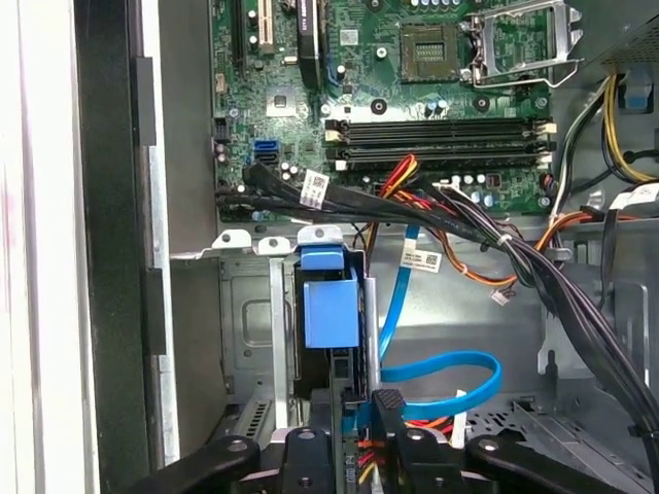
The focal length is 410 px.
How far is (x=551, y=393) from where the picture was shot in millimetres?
311

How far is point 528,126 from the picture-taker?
0.286m

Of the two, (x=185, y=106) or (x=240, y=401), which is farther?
(x=240, y=401)

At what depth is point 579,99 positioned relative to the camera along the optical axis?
302 mm

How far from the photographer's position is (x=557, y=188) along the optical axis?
291mm

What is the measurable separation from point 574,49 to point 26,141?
0.408 m

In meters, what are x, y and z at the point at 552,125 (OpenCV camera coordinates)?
(0.154, -0.086, 0.276)

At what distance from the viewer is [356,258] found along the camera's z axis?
0.169 meters

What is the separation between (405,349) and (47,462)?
299mm

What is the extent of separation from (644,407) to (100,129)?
253 mm

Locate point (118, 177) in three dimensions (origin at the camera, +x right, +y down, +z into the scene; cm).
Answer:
(-7.2, -2.6, 14.1)

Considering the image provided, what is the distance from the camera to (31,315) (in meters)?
0.320

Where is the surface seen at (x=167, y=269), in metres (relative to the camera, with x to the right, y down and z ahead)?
(-0.058, 0.006, 0.149)

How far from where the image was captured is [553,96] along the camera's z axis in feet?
0.998

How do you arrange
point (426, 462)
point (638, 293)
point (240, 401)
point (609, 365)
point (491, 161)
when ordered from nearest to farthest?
point (426, 462) → point (609, 365) → point (638, 293) → point (491, 161) → point (240, 401)

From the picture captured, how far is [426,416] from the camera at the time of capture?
15.9cm

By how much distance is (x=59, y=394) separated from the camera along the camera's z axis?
0.322 meters

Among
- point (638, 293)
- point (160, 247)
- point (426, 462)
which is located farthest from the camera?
point (638, 293)

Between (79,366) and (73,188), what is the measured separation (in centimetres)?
14.1

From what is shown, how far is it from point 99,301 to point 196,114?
0.148 m

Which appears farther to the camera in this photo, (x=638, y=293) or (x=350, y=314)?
(x=638, y=293)

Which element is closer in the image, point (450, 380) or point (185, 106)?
point (185, 106)

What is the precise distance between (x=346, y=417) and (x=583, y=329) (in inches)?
4.97
